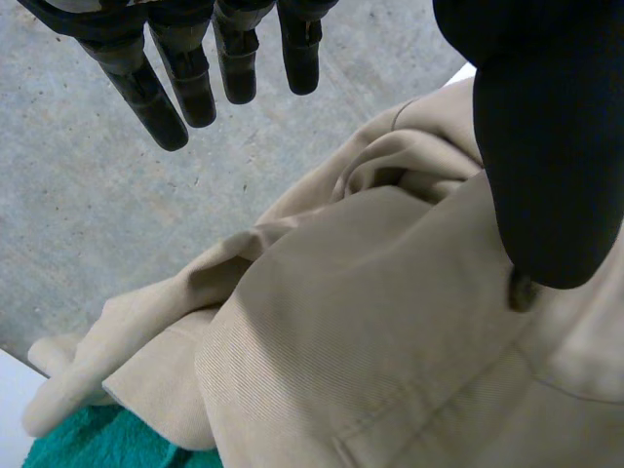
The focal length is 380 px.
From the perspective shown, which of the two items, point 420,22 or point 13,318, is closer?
point 13,318

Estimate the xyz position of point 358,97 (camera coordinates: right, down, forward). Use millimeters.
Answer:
(68, -207, 568)

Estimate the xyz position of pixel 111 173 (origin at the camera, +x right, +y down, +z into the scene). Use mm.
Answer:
(-257, -82, 486)

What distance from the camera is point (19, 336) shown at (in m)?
0.485

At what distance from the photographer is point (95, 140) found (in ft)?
1.555

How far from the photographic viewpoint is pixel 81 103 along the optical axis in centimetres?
46.3

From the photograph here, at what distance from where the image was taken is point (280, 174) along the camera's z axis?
551mm

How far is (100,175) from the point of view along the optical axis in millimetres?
482

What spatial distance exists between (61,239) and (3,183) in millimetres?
89

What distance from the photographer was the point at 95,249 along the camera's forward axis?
495 millimetres

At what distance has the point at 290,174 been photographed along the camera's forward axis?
55.5 centimetres

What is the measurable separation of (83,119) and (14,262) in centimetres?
19.7

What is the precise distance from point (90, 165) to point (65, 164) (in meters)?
0.027

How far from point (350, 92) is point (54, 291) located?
48.7 centimetres

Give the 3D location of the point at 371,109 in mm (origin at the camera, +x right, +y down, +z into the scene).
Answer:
(89, -193, 578)

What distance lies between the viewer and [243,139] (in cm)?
52.8

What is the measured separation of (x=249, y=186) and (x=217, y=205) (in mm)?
51

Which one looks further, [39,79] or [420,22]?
[420,22]

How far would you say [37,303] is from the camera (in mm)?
485

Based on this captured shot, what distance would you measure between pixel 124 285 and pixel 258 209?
20.9cm
